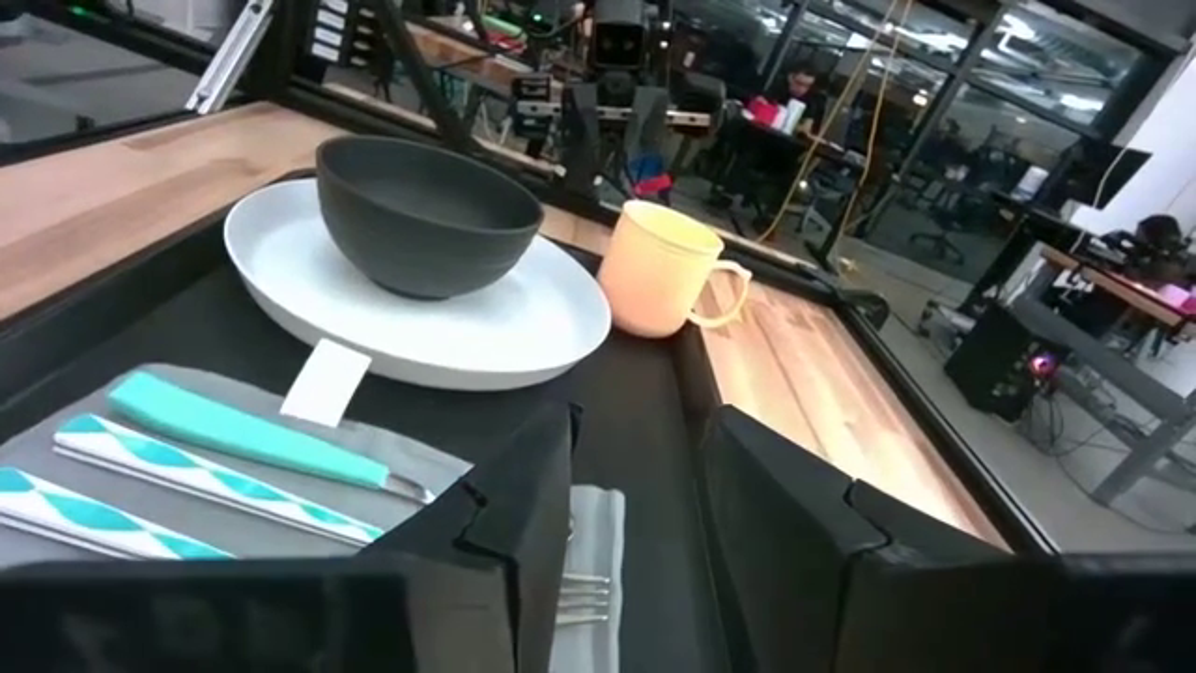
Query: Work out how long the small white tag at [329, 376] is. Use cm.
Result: 3.8 cm.
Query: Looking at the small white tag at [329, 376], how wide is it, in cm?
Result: 2.6 cm.
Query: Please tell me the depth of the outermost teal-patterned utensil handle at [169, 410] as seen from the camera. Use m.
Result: 0.254 m.
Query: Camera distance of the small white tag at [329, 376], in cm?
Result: 28.9 cm.
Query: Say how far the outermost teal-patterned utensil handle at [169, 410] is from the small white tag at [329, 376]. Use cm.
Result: 6.5 cm.
